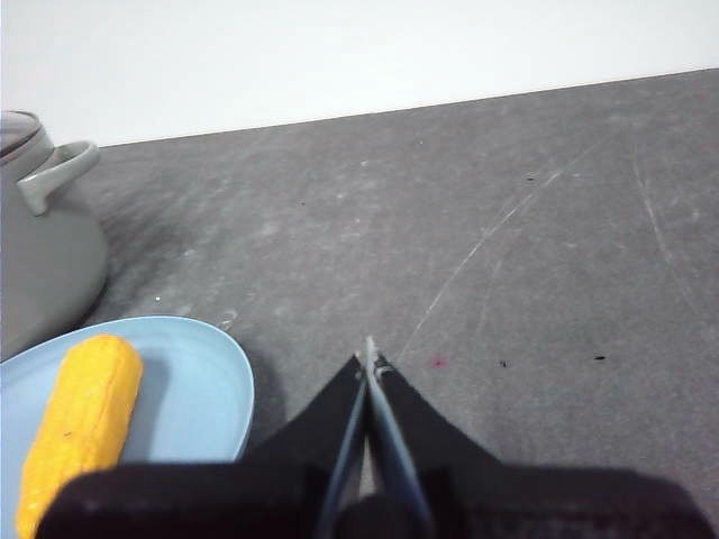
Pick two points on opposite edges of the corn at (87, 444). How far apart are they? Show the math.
Physical span: about 4.0 cm
Edge pixels: (40, 426), (118, 456)
Apparent span = sqrt((118 - 40)^2 + (456 - 426)^2) = 84 px
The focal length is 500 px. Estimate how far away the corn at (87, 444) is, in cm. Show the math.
Distance from the camera = focal length * physical span / apparent span = 500 * 4.0 / 84 = 23.8 cm
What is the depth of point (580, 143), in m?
0.537
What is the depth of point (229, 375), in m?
0.301
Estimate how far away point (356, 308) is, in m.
0.358
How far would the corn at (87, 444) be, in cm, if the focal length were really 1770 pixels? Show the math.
Distance from the camera = focal length * physical span / apparent span = 1770 * 4.0 / 84 = 84.3 cm
